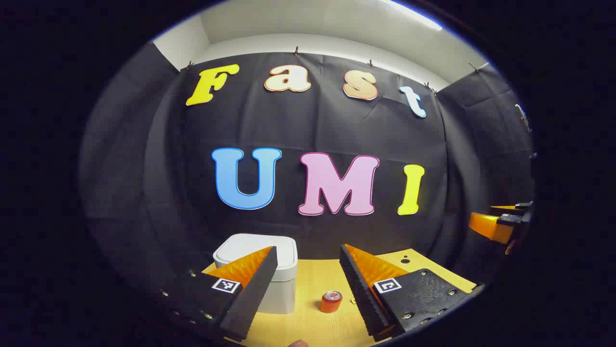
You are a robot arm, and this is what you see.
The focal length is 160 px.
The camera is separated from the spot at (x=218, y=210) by 66 cm.
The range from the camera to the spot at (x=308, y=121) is 66 cm.
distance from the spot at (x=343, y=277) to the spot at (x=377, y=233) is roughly 30 cm
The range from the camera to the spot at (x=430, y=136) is 67 cm.
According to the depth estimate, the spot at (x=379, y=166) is 67 cm from the camera.
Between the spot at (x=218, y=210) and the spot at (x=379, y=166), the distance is 82 cm.
